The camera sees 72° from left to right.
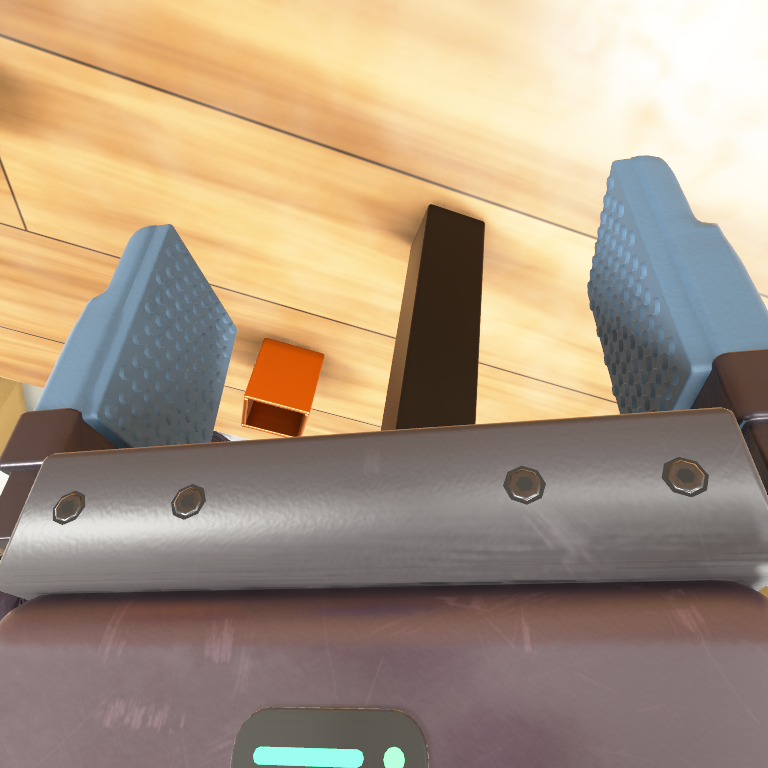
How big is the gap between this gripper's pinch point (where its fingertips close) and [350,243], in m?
0.223

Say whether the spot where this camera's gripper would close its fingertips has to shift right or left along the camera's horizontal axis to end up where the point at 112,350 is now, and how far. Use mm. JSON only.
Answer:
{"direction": "left", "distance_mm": 53}

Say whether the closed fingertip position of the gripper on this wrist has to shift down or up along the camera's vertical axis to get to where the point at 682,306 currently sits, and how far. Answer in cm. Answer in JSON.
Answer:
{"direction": "down", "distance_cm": 1.8}

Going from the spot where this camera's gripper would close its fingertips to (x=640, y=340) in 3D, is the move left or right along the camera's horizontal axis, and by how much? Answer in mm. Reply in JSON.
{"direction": "right", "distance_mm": 44}

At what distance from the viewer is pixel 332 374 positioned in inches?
18.39

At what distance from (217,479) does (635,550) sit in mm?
52

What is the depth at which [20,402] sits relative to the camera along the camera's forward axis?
2.350 meters

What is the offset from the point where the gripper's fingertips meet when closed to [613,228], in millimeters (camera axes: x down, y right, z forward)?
(-1, 44, -23)

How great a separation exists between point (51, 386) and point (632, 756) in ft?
0.332

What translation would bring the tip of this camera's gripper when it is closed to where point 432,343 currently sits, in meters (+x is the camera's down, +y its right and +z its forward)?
(0.011, 0.021, 0.123)

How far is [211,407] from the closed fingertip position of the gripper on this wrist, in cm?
5.8

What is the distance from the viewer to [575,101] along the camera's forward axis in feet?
0.822

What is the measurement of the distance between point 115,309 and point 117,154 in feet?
0.853

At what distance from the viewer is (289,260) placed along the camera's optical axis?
14.22 inches

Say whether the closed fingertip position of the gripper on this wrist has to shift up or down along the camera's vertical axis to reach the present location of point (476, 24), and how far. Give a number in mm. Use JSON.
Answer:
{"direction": "up", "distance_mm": 127}

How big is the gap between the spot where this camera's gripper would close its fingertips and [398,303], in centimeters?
25.5

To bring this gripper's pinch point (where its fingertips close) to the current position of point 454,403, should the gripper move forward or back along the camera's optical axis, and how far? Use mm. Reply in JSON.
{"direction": "forward", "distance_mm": 108}

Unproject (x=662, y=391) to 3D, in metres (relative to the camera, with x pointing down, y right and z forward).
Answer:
(0.001, 0.045, 0.086)

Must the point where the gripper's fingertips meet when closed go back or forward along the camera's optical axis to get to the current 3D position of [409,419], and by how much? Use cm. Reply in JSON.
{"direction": "forward", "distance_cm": 9.7}

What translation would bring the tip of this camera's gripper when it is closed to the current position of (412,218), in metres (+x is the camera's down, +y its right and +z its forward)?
(-0.070, 0.015, 0.191)
